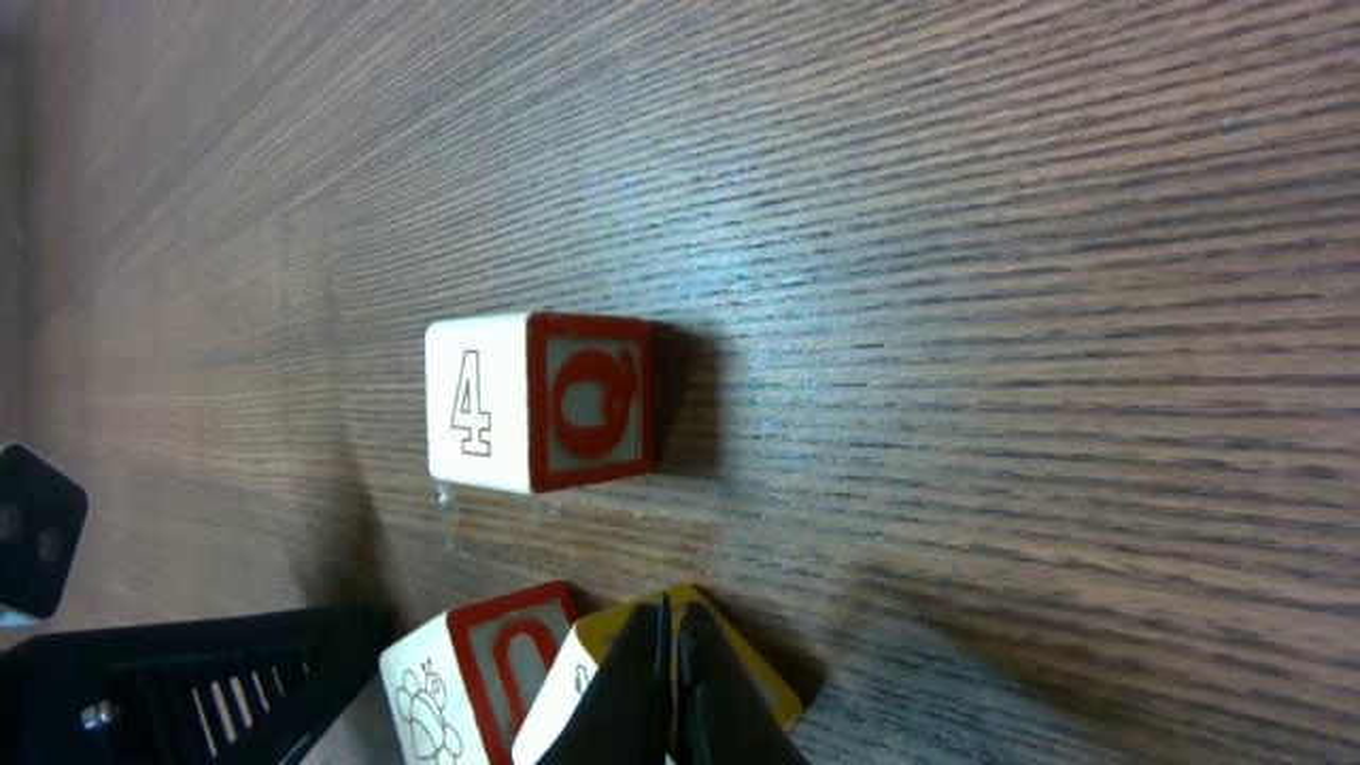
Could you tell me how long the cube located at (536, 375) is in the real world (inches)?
Approximately 1.6 inches.
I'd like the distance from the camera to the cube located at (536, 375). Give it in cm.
Approximately 11.0 centimetres.
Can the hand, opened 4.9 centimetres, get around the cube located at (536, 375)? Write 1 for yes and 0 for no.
1
